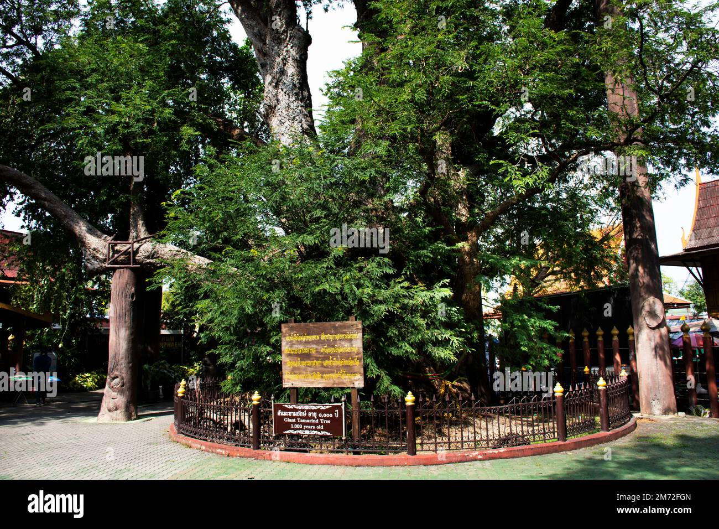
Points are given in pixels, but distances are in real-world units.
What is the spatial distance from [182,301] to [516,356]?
8.71m

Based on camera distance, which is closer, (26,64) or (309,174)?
(309,174)

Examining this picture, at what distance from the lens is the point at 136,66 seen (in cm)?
1593

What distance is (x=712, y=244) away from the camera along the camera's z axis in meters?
16.3

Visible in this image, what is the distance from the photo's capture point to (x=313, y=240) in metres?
10.4

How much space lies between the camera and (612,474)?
757 centimetres

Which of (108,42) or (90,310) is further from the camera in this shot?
(90,310)

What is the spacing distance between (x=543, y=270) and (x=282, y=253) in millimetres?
13343

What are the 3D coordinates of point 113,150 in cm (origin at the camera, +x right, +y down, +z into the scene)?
(-729, -337, 1520)

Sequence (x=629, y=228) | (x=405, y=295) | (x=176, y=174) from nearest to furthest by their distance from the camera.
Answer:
(x=405, y=295) → (x=629, y=228) → (x=176, y=174)

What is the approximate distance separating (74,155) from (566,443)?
17692 mm

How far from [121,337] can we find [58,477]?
7224 mm

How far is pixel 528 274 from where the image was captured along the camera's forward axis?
13453 mm

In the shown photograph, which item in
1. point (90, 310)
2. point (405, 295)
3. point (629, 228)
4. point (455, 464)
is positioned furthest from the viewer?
point (90, 310)

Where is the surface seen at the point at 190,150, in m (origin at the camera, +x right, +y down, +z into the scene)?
(-5.61, -3.78, 17.03)

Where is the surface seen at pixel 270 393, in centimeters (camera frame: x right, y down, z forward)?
(-189, 274, 1087)

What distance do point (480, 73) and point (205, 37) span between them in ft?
44.3

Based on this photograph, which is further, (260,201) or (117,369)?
(117,369)

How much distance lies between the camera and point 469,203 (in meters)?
13.9

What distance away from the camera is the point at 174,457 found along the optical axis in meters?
9.46

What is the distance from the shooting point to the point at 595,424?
34.3 ft

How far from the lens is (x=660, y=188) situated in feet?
45.9

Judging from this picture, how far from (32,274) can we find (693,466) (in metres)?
21.7
